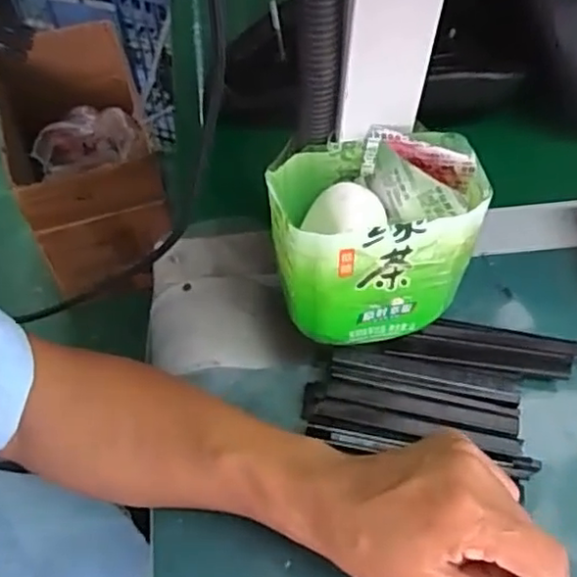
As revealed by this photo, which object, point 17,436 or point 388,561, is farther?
point 17,436

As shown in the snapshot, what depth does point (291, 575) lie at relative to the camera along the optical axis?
350mm

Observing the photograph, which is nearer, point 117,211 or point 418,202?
point 418,202

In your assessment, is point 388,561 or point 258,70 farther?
point 258,70

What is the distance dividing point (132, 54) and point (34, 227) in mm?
543

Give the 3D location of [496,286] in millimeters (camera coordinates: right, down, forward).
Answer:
(144, -1, 459)

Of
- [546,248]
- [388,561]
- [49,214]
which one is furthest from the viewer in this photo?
[49,214]

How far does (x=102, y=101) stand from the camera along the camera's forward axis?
131.8cm

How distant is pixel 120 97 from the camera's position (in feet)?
4.327

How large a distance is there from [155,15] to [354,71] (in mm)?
1142

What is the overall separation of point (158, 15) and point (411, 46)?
115.3cm

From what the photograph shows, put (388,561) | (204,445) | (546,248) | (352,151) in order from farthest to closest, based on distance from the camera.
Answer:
(546,248) > (352,151) > (204,445) > (388,561)

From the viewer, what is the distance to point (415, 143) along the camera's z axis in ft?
1.117

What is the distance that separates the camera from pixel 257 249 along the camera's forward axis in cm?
47.1

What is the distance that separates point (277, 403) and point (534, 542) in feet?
0.598

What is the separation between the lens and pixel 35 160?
122.6cm

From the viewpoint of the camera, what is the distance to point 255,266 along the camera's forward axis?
45.9 centimetres

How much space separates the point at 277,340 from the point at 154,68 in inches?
46.52

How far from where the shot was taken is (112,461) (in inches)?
13.30

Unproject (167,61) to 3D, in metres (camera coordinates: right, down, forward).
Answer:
(-0.268, -0.500, 1.388)

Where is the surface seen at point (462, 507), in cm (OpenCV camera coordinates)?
(7.0, 8.8, 26.2)

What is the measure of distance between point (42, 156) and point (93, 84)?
0.601 feet

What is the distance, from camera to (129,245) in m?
1.191
